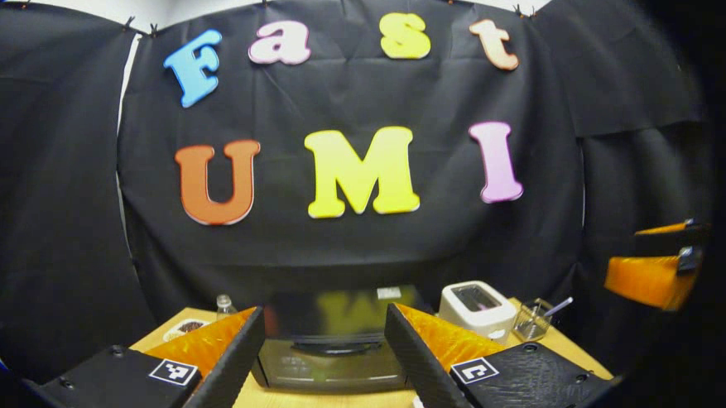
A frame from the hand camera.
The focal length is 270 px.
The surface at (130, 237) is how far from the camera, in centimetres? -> 67.2 centimetres.
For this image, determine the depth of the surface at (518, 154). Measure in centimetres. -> 77.8 centimetres.
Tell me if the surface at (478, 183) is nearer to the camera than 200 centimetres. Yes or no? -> Yes.
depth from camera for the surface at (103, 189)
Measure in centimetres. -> 55.7 centimetres.
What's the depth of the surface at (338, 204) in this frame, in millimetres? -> 784 millimetres.
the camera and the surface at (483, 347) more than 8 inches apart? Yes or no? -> No.
